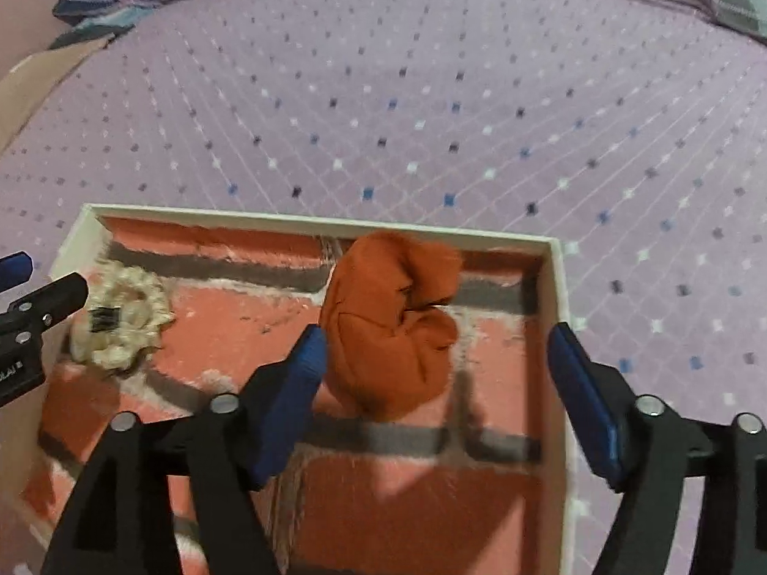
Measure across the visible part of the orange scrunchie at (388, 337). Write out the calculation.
True span ≈ 5.9 cm
Edge pixels: (321, 311), (455, 341)
Span in the image = √((455 - 321)² + (341 - 311)²) = 137 px
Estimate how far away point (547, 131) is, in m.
0.290
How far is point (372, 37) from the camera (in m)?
0.392
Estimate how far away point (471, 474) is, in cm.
14.9
